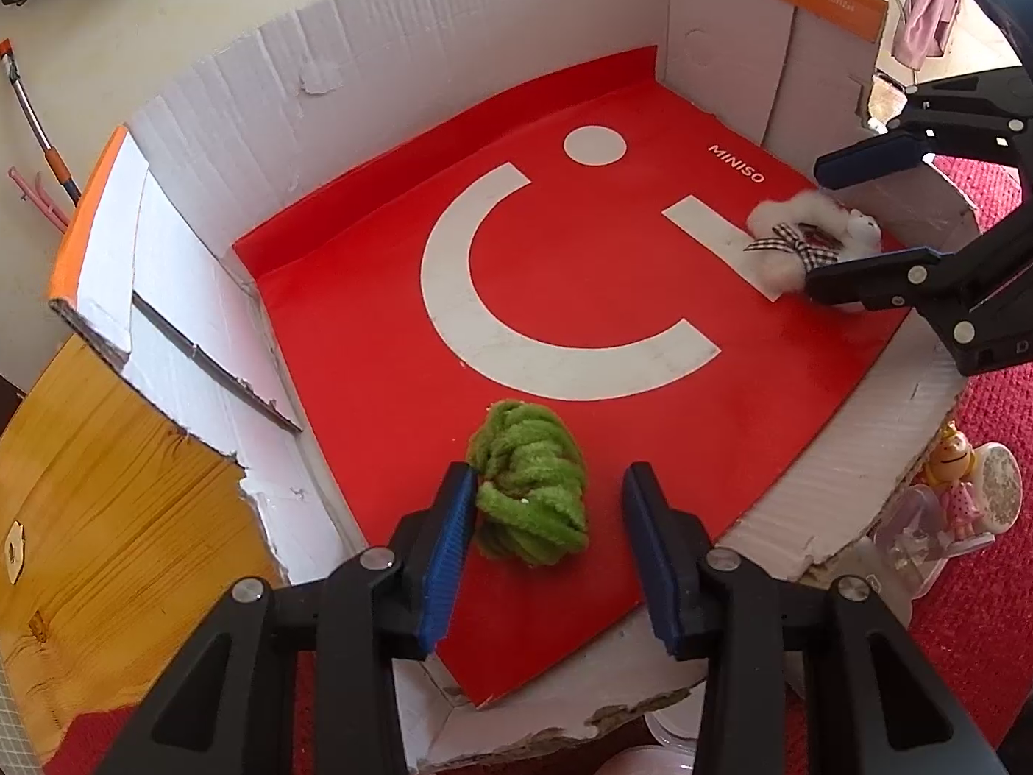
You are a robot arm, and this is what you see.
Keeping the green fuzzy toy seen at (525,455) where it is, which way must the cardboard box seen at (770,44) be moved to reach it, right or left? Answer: left
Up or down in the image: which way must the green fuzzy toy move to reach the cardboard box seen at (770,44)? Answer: up
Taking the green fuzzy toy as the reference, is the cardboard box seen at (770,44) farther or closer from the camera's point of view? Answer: farther
